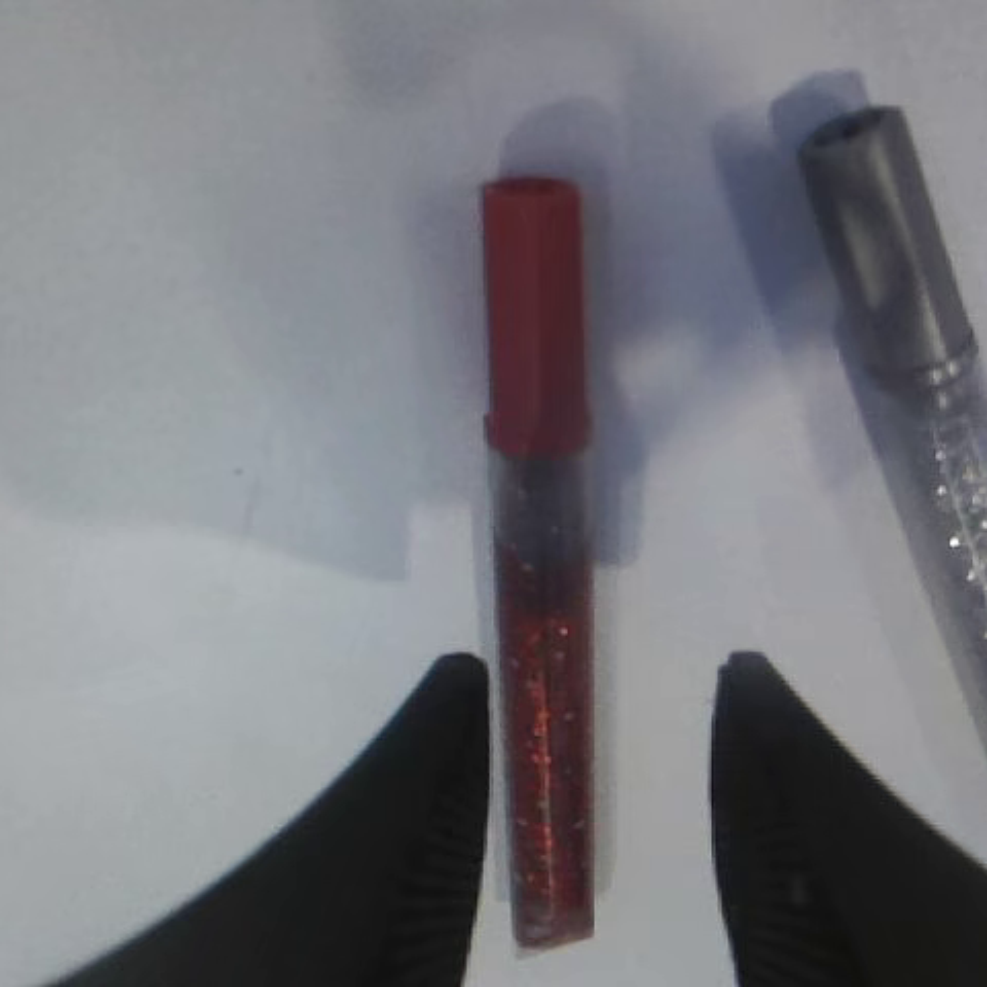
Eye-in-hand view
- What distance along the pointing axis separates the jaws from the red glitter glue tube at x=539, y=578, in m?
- ~0.021 metres.
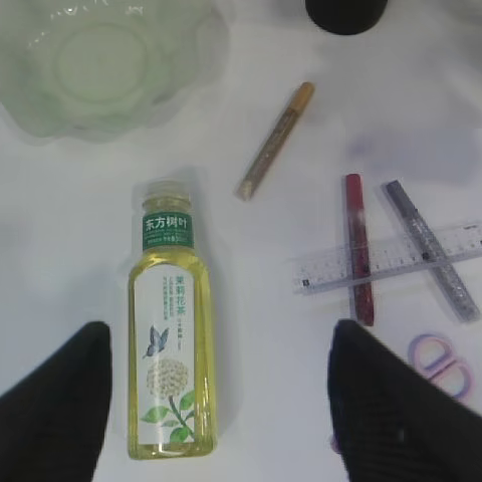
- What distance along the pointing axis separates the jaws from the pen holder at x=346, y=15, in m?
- ~0.413 metres.
